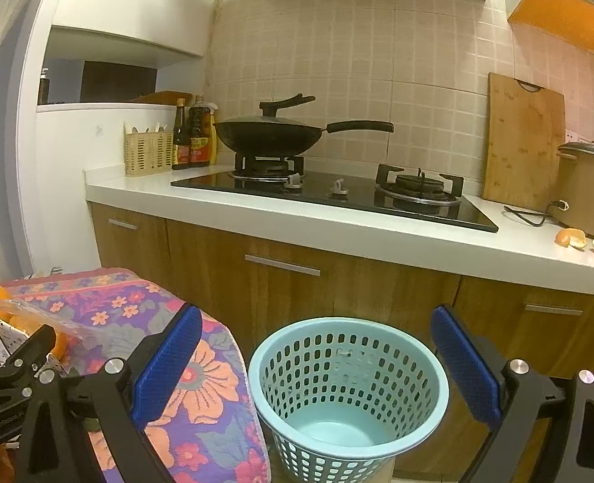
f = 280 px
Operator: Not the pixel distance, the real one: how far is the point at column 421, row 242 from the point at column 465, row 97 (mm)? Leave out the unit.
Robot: 708
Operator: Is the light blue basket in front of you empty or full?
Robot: The light blue basket is empty.
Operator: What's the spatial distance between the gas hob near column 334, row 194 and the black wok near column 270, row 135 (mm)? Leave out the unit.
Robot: 238
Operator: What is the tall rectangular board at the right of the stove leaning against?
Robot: The board is leaning against the tiled wall.
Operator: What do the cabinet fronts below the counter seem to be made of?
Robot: Wood or wood-look panels
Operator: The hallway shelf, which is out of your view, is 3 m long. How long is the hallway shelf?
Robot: 3 m
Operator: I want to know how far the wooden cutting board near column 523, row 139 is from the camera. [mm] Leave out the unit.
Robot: 647
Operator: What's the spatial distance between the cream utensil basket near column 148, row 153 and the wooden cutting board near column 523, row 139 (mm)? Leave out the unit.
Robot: 1244
